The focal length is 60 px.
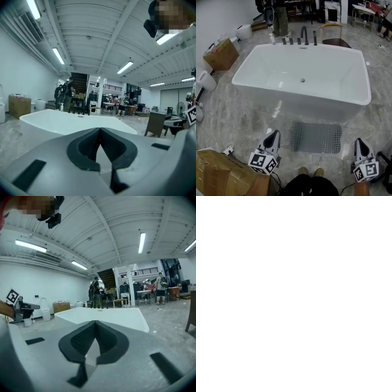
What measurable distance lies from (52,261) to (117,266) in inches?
151.98

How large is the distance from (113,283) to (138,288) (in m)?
2.198

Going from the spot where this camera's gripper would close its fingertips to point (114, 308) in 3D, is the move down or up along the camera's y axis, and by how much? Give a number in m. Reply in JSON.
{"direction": "down", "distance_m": 0.244}

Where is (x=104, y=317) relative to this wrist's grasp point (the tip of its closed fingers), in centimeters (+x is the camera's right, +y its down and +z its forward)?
(10.3, 27.6, 67.6)

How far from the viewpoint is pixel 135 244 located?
1848 mm

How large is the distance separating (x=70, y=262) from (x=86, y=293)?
2989 millimetres

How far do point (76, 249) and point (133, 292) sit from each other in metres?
3.616

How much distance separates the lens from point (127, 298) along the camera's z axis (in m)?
2.842

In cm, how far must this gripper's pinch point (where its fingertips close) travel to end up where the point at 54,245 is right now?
258.4

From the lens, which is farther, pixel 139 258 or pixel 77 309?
pixel 139 258

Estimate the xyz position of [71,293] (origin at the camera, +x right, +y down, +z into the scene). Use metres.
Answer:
(-1.856, -0.036, 3.855)

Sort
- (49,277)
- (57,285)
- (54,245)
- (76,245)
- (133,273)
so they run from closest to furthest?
(54,245) < (76,245) < (49,277) < (57,285) < (133,273)

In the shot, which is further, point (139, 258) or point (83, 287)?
point (83, 287)

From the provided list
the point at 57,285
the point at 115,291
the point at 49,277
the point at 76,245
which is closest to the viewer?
the point at 76,245

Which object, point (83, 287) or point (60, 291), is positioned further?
point (83, 287)

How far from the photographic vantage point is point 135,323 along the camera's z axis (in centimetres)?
47.4

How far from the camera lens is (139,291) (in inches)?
113.69

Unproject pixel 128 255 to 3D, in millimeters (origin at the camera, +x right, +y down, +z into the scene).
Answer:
(1739, -2172, 2684)

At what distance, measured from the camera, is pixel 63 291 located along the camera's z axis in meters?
3.327

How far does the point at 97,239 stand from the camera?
163.6 centimetres

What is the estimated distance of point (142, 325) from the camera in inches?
15.96

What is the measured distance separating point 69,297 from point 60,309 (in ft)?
4.759

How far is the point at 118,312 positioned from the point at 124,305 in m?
2.297

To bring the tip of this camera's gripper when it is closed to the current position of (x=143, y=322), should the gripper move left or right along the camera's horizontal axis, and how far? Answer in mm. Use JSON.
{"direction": "right", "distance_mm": 446}

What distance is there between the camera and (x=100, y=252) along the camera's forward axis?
2452 mm

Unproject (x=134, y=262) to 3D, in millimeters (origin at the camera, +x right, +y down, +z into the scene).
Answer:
(2276, -1948, 3016)

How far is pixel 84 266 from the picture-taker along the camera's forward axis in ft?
10.109
